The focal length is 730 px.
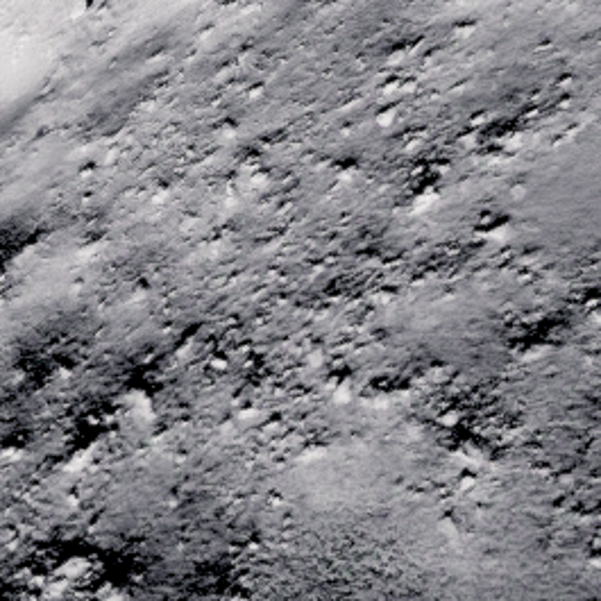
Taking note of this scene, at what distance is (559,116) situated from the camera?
1.88 metres

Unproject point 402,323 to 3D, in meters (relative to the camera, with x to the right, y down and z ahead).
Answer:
(0.27, 0.06, 1.84)

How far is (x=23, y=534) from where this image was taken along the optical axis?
7.55 feet

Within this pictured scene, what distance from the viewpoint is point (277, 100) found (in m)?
2.74

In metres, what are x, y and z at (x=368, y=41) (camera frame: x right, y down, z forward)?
(0.26, -0.93, 2.58)

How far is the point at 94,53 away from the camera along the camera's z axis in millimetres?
4001

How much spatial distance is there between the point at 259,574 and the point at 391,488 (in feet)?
1.25

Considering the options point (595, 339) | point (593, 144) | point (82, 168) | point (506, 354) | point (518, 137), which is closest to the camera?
point (595, 339)

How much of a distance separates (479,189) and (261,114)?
1.12 meters

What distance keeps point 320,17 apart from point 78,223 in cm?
131

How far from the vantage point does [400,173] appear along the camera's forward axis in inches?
83.9

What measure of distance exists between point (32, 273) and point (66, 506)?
1.23 meters

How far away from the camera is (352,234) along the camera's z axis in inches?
83.3

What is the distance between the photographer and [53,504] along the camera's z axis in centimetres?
229

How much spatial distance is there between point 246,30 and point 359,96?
0.97 m

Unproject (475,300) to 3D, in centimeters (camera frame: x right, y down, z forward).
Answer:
(43, 0, 174)

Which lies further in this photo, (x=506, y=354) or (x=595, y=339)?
(x=506, y=354)

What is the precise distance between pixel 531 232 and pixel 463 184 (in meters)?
0.29

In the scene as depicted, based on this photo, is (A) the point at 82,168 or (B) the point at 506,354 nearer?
(B) the point at 506,354

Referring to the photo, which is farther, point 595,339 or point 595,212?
point 595,212

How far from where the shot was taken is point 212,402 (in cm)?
211

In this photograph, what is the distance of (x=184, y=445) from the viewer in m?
2.08

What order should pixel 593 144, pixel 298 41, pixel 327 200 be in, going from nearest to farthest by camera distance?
pixel 593 144 → pixel 327 200 → pixel 298 41
